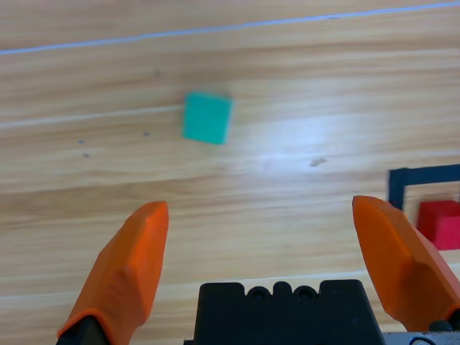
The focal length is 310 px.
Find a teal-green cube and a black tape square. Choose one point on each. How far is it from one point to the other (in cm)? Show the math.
Teal-green cube: pixel (207, 118), depth ≈ 27.9 cm
Black tape square: pixel (435, 175), depth ≈ 33.9 cm
Offset in the image plane ≈ 24.7 cm
Depth offset = 33.9 − 27.9 = 6.0 cm
Distance = √(offset in the image plane² + depth offset²) = √(24.7² + 6.0²) = 25.4 cm
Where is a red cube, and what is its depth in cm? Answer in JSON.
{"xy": [446, 224], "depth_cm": 31.6}
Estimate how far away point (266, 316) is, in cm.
7.1
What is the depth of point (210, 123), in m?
0.280
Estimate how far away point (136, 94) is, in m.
0.311
